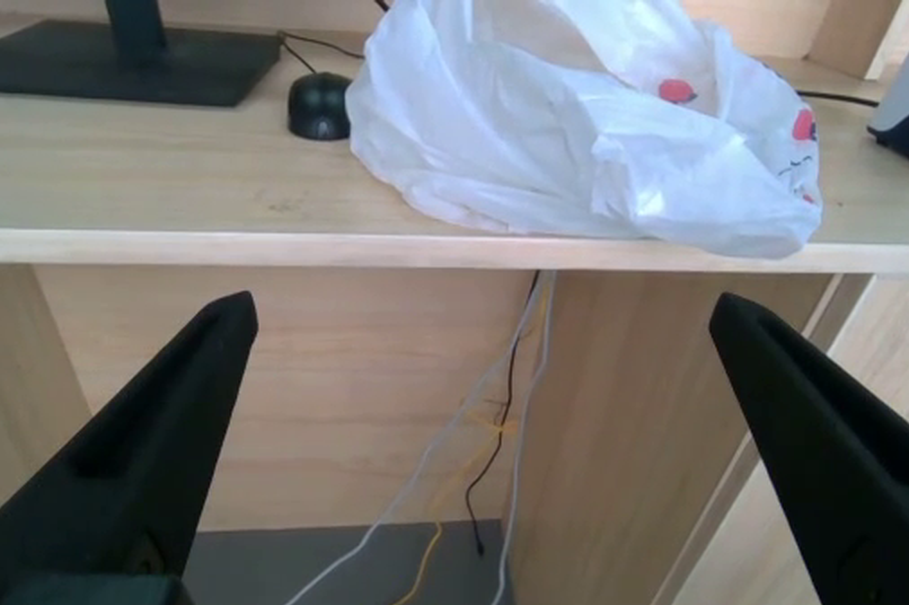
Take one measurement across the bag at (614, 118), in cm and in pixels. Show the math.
Physical size ≈ 28.7 cm
Opposite edges: (348, 91), (818, 140)
Apparent size = √((818 − 348)² + (140 − 91)²) = 473 px
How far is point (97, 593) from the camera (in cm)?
6.1
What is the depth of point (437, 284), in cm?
80.6
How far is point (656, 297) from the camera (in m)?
0.541
